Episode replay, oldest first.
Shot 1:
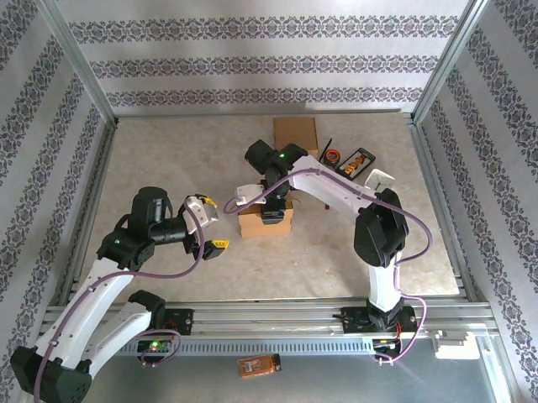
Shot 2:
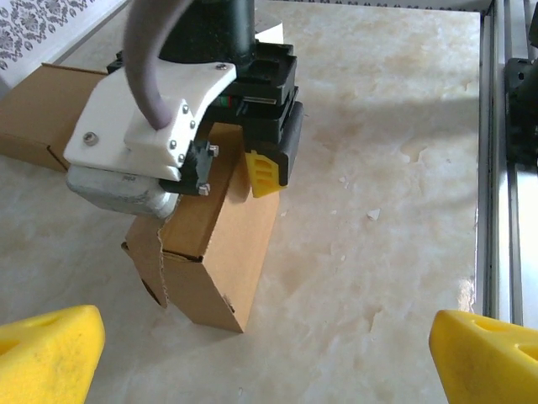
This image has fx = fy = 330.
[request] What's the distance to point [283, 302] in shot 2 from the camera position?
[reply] approx. 31.3cm
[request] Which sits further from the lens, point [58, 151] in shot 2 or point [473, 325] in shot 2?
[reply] point [58, 151] in shot 2
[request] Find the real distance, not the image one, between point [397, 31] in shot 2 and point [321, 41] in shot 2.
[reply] approx. 13.1cm
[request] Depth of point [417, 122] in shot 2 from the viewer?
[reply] approx. 42.7cm
